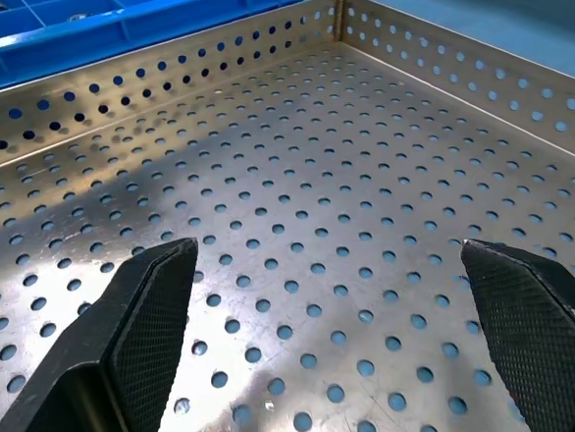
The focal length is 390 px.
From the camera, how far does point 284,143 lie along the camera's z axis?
239mm

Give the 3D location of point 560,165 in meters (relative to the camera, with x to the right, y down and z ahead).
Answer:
(0.158, -0.029, 0.224)

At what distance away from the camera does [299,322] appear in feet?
0.52

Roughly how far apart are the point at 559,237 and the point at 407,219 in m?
0.07

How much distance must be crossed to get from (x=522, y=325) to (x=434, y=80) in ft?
0.81

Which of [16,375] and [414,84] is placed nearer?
[16,375]

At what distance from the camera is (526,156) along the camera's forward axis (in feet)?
0.77

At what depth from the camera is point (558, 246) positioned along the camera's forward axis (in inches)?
7.28

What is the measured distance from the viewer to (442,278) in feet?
0.57

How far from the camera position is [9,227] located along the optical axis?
19.3 cm

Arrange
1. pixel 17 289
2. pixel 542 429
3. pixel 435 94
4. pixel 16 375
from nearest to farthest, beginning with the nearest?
pixel 542 429
pixel 16 375
pixel 17 289
pixel 435 94

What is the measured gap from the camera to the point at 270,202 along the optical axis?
0.672 feet

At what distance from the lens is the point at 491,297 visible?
0.291ft

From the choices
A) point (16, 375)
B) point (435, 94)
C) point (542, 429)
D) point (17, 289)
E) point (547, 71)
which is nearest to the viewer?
point (542, 429)

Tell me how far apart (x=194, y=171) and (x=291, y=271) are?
88mm

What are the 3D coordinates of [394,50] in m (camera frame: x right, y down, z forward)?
(0.083, -0.128, 0.299)

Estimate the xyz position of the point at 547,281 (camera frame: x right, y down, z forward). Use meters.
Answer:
(0.048, 0.012, 0.072)

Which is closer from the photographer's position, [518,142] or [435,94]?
[518,142]

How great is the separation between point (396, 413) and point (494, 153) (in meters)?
0.17

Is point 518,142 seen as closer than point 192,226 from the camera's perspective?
No

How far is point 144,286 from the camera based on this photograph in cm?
7.0

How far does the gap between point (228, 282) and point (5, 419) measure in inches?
4.81

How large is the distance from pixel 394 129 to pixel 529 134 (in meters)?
0.09
